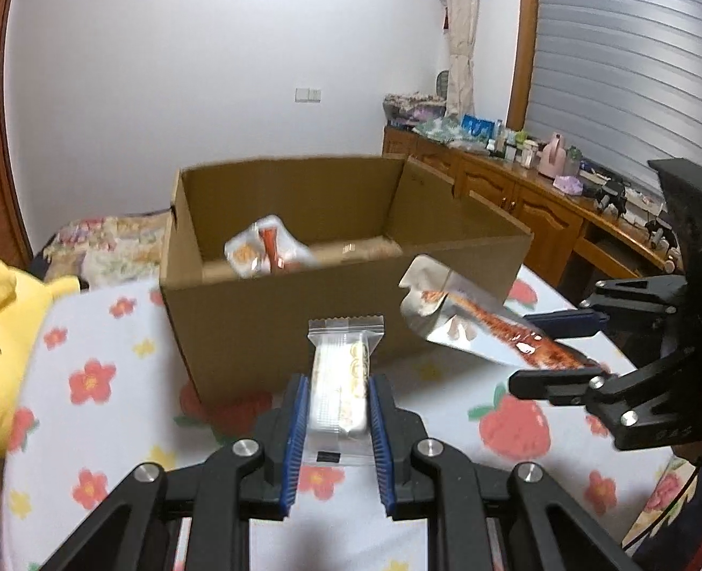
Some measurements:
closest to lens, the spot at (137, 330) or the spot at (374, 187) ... the spot at (137, 330)
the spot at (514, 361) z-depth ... 16 cm
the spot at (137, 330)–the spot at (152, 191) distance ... 186 cm
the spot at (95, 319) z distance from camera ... 29 cm
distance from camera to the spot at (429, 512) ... 7 cm
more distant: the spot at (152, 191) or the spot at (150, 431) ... the spot at (152, 191)
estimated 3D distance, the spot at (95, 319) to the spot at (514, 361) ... 40 cm
